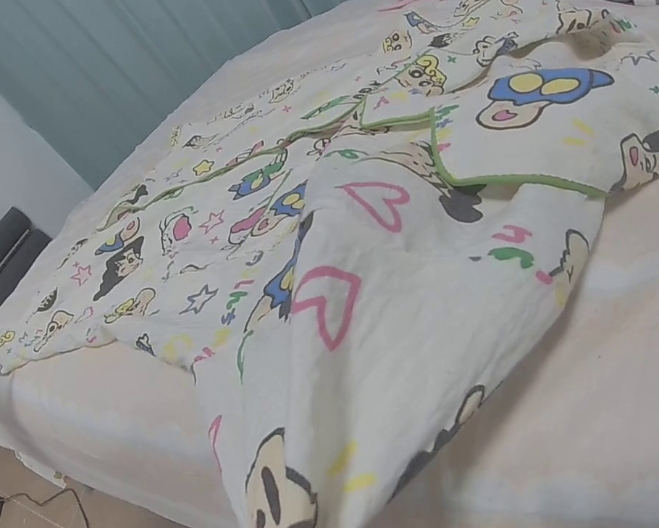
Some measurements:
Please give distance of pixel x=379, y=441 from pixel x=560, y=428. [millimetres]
64 millimetres
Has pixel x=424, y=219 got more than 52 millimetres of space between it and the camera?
yep
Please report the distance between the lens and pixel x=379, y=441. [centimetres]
7.0 centimetres
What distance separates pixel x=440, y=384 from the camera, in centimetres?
7.8 centimetres
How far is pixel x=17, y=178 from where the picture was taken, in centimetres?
177.1 centimetres
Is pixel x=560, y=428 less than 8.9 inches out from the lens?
yep
